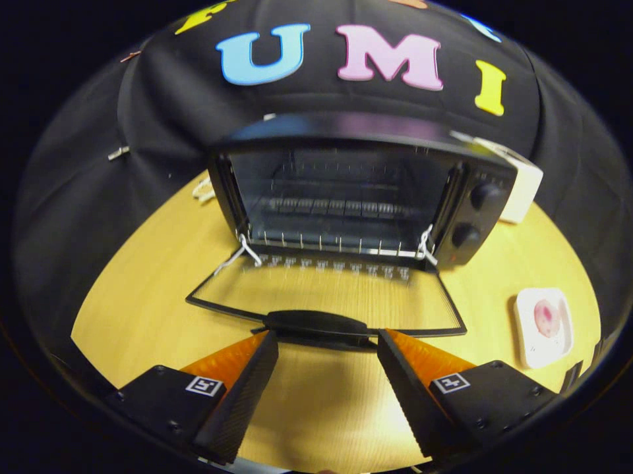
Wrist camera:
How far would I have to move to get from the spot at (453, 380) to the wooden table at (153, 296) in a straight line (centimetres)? about 38.5 centimetres
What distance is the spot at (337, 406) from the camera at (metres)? about 0.145 metres
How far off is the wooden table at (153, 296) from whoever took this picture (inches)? about 10.4 inches
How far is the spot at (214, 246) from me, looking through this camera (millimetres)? about 349 millimetres
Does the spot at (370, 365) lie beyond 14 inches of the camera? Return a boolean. false
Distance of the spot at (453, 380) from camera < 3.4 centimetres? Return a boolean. false
